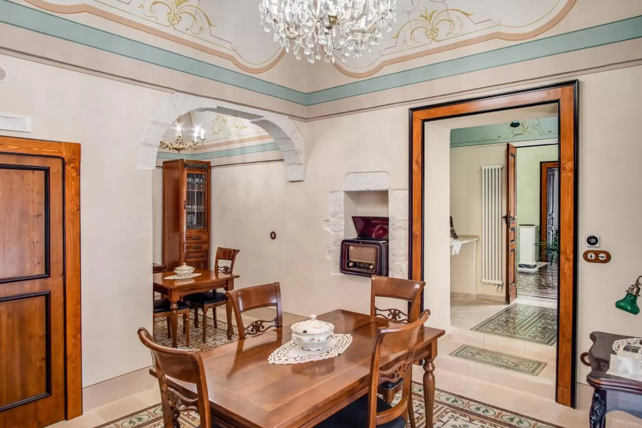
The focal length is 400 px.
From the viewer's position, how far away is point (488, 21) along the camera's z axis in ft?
11.1

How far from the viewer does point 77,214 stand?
2.86m

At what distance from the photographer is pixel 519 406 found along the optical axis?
306 centimetres

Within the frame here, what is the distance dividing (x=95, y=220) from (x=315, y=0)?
2219 mm

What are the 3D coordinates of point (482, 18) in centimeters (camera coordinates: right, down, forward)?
(137, -166, 338)

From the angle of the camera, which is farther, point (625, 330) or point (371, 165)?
point (371, 165)

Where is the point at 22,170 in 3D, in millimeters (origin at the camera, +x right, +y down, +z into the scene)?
(-1982, -291, 2628)

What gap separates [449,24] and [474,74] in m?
0.51

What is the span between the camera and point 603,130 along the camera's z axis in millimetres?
2917

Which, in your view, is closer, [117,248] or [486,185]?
[117,248]

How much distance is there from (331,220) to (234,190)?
2.05 meters

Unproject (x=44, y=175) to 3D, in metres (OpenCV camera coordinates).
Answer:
(-1.89, -0.27, 2.72)

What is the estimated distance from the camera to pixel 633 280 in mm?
2817

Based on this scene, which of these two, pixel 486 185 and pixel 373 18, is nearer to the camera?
pixel 373 18

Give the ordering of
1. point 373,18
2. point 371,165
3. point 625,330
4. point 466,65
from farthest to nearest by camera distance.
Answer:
1. point 371,165
2. point 466,65
3. point 625,330
4. point 373,18

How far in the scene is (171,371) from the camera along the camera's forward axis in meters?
1.50

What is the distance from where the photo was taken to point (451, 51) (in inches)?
143

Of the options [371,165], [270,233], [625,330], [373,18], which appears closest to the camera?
[373,18]

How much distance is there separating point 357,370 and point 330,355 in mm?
233

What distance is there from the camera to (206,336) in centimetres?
461

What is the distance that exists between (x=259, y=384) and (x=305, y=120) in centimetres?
353

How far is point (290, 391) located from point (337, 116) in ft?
11.0

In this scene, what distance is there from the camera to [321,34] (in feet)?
7.97
